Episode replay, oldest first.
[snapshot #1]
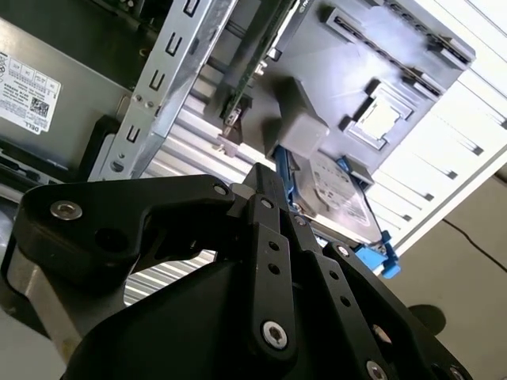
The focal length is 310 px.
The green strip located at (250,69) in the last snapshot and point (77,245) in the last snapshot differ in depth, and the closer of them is point (77,245) in the last snapshot.
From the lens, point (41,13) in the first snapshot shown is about 20.8 cm away.
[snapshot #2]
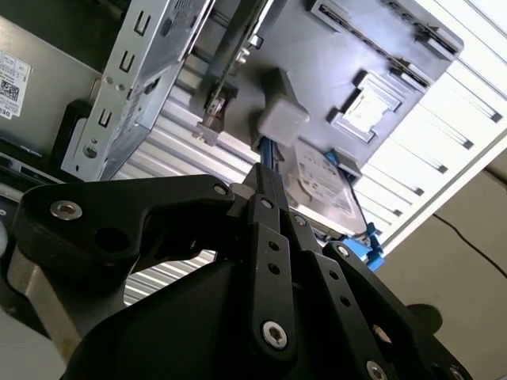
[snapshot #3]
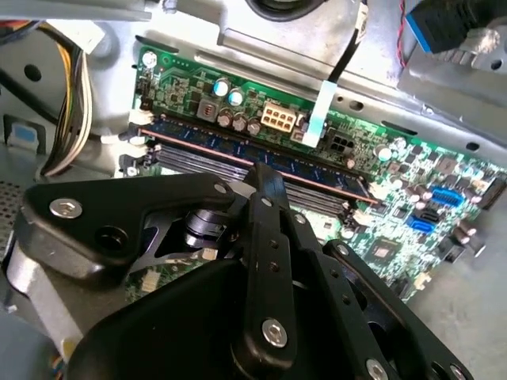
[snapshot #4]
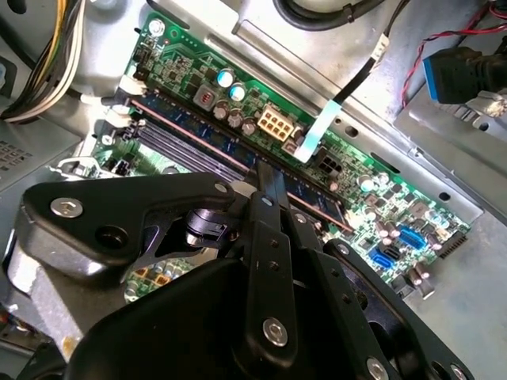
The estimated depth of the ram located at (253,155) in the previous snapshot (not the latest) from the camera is 17.6 cm.
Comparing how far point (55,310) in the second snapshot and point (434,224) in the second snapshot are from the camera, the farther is point (434,224) in the second snapshot.
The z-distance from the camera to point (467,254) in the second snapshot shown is 152.7 cm.
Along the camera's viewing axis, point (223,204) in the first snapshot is 10.8 cm out.
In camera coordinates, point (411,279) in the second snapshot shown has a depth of 162.7 cm.
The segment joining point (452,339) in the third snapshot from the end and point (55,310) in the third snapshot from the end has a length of 241.7 cm.
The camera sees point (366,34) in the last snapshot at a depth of 17.3 cm.
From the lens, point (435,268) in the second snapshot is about 158.4 cm away.
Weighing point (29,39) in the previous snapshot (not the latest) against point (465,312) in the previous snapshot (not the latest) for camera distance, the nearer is point (29,39) in the previous snapshot (not the latest).
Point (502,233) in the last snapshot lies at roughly 20.0 cm from the camera.
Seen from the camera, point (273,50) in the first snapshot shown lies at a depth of 25.4 cm.
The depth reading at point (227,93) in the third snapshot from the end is 32.0 cm.
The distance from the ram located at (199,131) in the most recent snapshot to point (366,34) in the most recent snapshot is 10.7 cm.
